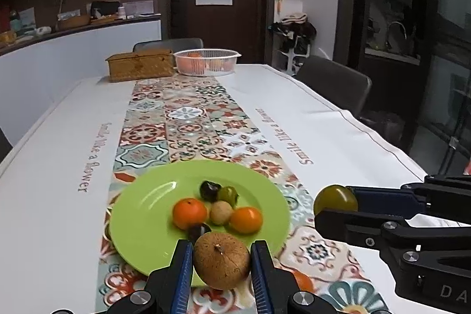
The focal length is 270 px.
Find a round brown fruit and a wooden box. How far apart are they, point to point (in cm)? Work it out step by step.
Round brown fruit: pixel (221, 260), depth ≈ 11.2 cm
Wooden box: pixel (140, 64), depth ≈ 92.6 cm
Difference in the image plane ≈ 56.4 cm
Depth difference = 92.6 - 11.2 = 81.4 cm
Straight-line distance = √(difference in the image plane² + depth difference²) = √(56.4² + 81.4²) = 99.0 cm
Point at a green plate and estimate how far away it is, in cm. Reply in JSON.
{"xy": [146, 215], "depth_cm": 33.1}
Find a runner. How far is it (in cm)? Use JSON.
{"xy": [198, 128], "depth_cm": 56.7}
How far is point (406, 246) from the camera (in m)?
0.10
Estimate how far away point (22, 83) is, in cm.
118.5
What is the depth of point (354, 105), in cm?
67.2
